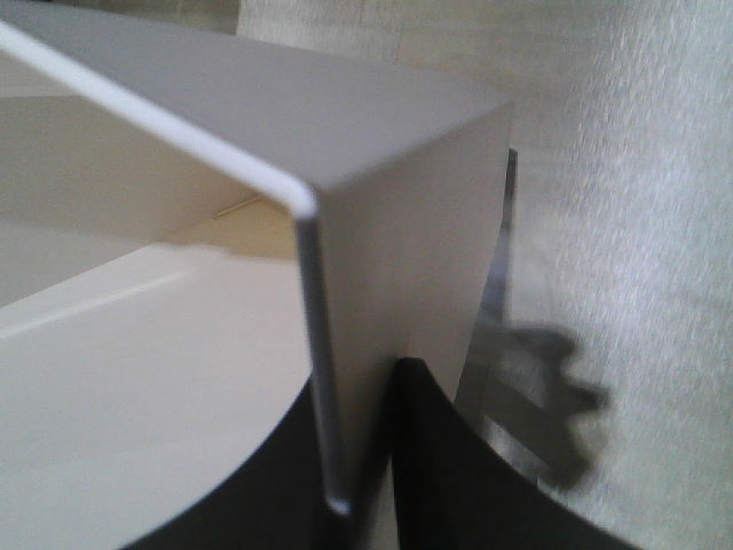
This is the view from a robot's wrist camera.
Say which is nearer to the lens: pixel [44, 295] or pixel [261, 134]. Use a full sentence. Answer: The nearer to the camera, of pixel [44, 295] and pixel [261, 134], is pixel [261, 134].
Say which is nearer to the lens: pixel [26, 242] or pixel [428, 257]. Use a full sentence. Answer: The nearer to the camera, of pixel [26, 242] and pixel [428, 257], is pixel [428, 257].
Quick check: how far is pixel [351, 366] from pixel [26, 242] in inches? Use a full sentence. Answer: The straight-line distance between pixel [351, 366] and pixel [26, 242] is 13.5 inches.
Can you tell how far pixel [403, 270] is from the camera in inches? Use a full sentence. Answer: The distance between the lens and pixel [403, 270] is 4.0 inches.
what depth is pixel [351, 366] at
(in inches) Use a full sentence. Answer: The z-distance from the camera to pixel [351, 366] is 3.4 inches.
Please give distance of pixel [261, 134] from pixel [428, 257]. (in inches) Use a full sentence. Answer: Pixel [261, 134] and pixel [428, 257] sit about 2.1 inches from each other.
So how far away from us is pixel [422, 384] in this picture in inches? Use a full sentence. Answer: Pixel [422, 384] appears at a camera distance of 4.0 inches.
Tell me how far it is between pixel [422, 384] and pixel [44, 295]. (in inches) Use a full sentence. Answer: Taking depth into account, pixel [422, 384] and pixel [44, 295] are 14.4 inches apart.
